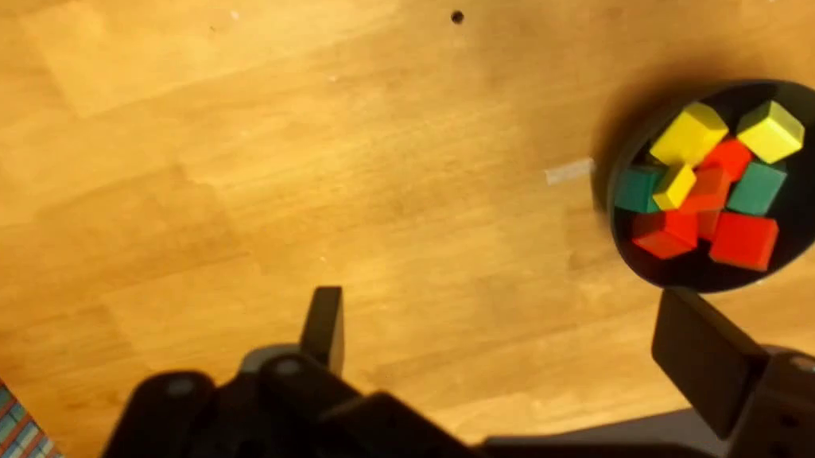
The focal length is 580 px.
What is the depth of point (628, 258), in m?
0.474
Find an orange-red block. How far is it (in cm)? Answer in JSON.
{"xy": [707, 189], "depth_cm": 44.9}
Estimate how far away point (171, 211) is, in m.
0.503
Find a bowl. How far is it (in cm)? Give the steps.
Position in the image: (811, 177)
Endpoints: (700, 95), (764, 278)
Span in the image = √((764 - 700)² + (278 - 95)²) = 194 px
Real span ≈ 16.1 cm
Depth = focal length · real span / span in the image = 580 · 16.1 / 194 = 48.1 cm
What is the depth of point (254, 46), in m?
0.435
